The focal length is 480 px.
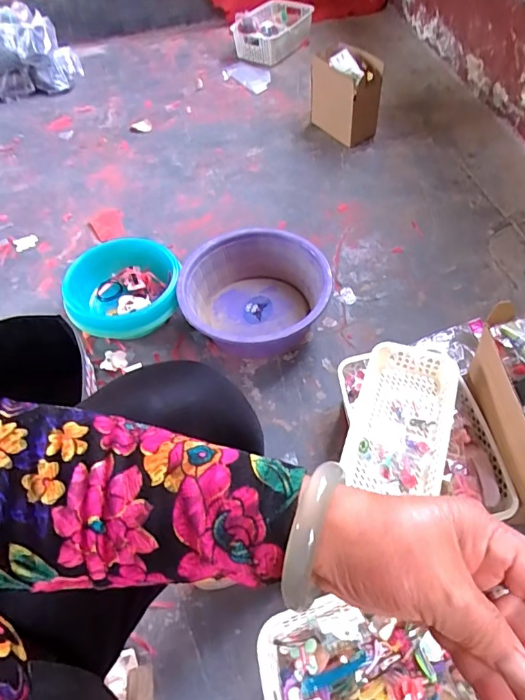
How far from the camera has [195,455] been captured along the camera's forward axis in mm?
260

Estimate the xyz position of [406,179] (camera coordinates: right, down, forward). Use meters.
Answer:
(0.372, -0.441, 1.235)

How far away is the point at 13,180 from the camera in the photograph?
1.486 m

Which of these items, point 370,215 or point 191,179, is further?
point 191,179

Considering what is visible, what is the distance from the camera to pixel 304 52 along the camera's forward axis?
1619 mm

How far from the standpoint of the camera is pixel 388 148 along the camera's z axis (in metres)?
1.348

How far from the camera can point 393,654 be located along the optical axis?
1.708ft

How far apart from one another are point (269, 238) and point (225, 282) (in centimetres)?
13.7

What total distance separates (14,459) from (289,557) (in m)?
0.157

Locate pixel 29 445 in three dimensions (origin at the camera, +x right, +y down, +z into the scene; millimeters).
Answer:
(-130, 53, 267)

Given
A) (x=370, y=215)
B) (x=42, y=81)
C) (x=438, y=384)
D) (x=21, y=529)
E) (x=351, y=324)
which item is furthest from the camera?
(x=42, y=81)

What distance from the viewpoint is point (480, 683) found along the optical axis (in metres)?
0.217

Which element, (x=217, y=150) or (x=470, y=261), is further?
(x=217, y=150)

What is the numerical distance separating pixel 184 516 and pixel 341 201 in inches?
43.58

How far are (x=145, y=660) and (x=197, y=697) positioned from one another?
0.085 meters

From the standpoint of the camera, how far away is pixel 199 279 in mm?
1002

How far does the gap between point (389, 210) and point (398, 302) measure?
0.295m

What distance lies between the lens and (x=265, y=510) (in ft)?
0.765

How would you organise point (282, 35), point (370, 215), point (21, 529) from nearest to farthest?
1. point (21, 529)
2. point (370, 215)
3. point (282, 35)

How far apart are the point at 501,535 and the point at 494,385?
51.4 cm

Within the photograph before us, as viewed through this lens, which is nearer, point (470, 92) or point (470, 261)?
point (470, 261)

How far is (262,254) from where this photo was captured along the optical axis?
1019 millimetres

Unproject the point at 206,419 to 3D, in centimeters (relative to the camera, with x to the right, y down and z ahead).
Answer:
(-4.2, 5.2, 35.7)
